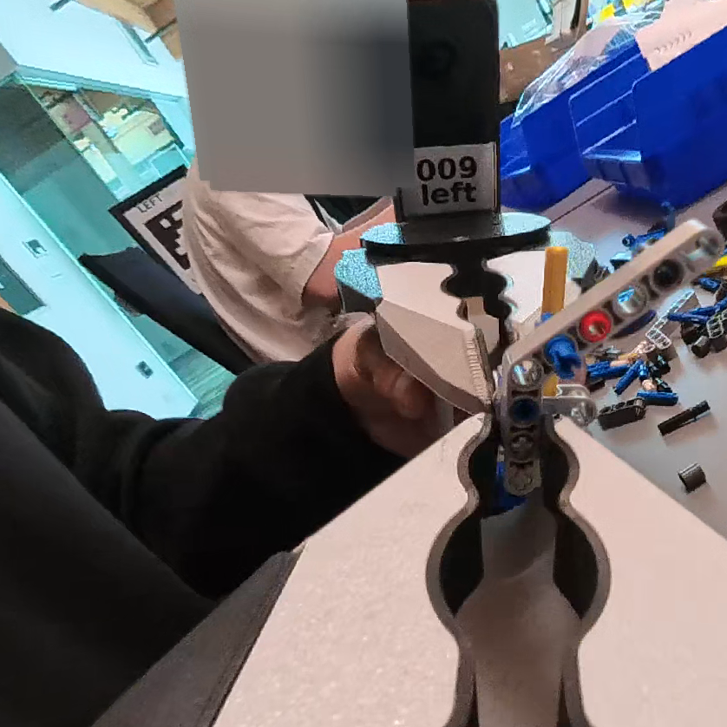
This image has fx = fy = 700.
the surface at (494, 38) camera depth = 26.4 cm
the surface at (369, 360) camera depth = 30.4 cm
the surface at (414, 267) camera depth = 25.2 cm
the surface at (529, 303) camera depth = 20.1 cm
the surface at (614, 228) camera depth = 62.8 cm
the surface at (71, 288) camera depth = 509.1 cm
